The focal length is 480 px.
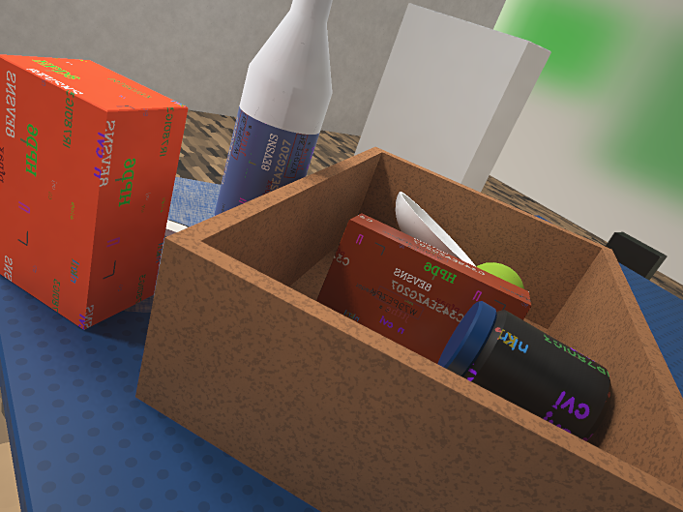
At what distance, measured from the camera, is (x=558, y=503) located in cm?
22.5

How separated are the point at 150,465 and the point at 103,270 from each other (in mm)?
137

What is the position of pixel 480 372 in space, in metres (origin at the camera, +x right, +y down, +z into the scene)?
(0.097, 0.081, 0.338)

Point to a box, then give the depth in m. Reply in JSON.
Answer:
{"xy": [81, 183], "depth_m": 0.297}

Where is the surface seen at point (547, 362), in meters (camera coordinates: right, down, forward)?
(0.142, 0.074, 0.335)

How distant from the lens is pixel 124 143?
11.59 inches

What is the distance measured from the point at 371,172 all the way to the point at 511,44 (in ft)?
7.15

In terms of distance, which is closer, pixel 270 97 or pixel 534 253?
pixel 270 97

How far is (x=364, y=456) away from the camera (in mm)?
257

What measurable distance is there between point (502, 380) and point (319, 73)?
28.1 centimetres

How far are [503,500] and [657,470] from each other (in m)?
0.10

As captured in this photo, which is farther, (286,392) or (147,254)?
(147,254)

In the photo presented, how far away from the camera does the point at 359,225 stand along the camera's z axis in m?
0.43

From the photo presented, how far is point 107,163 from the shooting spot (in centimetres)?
29.0

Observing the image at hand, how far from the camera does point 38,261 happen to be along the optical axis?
33.8 centimetres

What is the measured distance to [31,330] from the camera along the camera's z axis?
32.6cm

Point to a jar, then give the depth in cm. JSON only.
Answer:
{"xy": [529, 369], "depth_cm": 33.3}

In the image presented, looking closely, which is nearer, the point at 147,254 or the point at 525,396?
the point at 525,396

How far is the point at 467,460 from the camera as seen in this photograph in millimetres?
235
